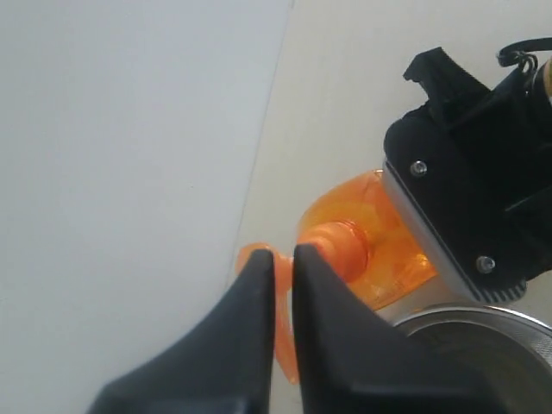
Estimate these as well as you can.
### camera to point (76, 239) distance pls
42.7cm.

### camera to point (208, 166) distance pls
57.3cm.

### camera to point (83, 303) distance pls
43.1cm.

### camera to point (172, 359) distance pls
6.5cm.

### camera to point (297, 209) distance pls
54.0cm.

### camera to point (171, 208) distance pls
52.3cm.

